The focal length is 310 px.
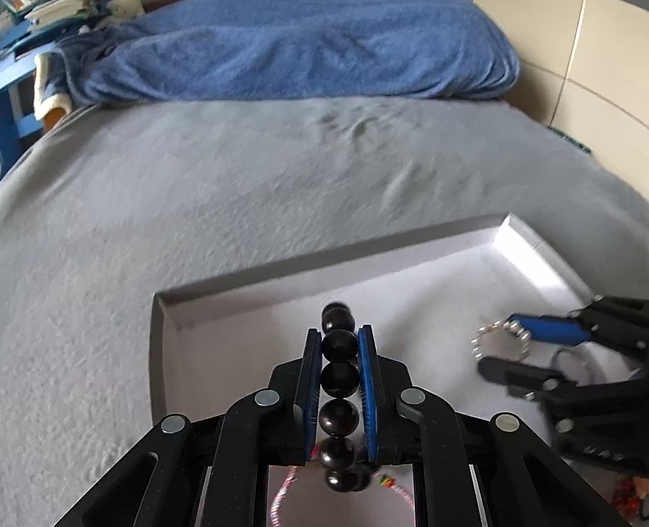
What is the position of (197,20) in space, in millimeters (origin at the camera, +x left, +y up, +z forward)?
(399, 731, 662)

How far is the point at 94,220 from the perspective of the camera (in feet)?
0.879

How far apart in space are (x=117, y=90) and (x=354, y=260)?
731 millimetres

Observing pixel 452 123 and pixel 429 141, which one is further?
pixel 452 123

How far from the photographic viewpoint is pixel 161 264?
232mm

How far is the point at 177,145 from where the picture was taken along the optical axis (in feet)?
1.312

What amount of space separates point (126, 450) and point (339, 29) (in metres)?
0.919

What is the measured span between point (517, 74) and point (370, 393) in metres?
1.036

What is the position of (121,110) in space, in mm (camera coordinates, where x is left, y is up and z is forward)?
(492, 364, 555)

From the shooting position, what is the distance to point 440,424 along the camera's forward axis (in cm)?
6.4

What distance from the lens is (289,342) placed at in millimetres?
187

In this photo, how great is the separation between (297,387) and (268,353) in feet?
0.330

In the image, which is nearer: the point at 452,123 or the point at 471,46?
the point at 452,123

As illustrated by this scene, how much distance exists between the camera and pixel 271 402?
0.248ft

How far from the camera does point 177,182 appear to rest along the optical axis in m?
0.324

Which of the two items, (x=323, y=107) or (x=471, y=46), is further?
(x=471, y=46)

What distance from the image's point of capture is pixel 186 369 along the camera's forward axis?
0.167 meters
